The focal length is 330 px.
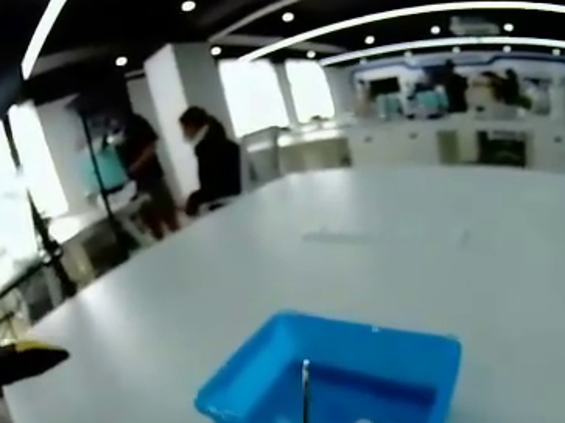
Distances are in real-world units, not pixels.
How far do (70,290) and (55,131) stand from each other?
3.71 meters

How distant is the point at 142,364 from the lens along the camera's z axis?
345mm

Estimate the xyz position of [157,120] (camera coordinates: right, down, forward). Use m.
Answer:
(-1.612, -1.260, 4.029)

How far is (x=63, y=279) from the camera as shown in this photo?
2.729 ft

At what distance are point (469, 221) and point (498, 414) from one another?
0.41m

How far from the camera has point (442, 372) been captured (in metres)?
0.20

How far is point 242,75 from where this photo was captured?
5009 mm

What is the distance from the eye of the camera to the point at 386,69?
5264 mm

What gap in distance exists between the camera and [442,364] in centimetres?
20.1

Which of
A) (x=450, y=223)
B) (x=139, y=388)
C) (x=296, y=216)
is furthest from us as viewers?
(x=296, y=216)

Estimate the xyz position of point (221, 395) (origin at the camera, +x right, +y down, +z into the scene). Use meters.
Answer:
(-0.050, 0.140, 0.224)

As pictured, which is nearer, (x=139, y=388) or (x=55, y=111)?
(x=139, y=388)

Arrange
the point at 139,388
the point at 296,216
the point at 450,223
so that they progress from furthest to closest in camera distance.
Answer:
the point at 296,216
the point at 450,223
the point at 139,388

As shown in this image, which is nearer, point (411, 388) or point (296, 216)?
point (411, 388)

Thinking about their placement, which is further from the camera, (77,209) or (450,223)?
(77,209)

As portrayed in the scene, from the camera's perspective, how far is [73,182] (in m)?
3.67

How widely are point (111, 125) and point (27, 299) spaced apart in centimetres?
124.1

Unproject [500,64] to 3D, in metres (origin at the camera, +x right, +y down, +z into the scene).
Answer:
(3.178, -2.494, 3.902)

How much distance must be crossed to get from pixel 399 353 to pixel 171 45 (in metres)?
4.03

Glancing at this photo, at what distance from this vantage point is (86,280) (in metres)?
2.45

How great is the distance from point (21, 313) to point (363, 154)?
2850mm

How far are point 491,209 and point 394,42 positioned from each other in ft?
18.73

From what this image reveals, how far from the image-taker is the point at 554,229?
41.8 cm
